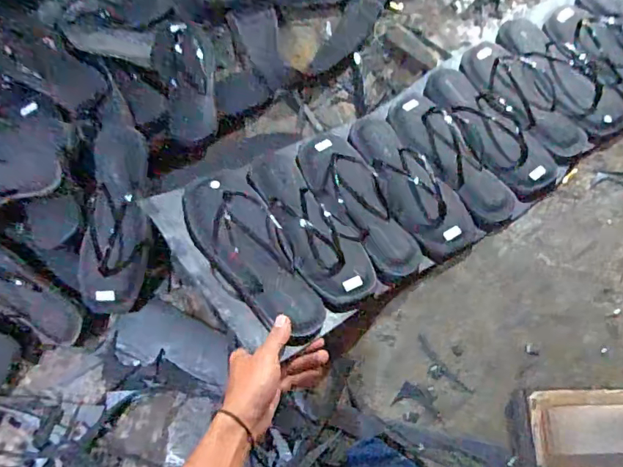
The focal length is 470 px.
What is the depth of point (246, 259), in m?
0.582
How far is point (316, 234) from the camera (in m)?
0.615
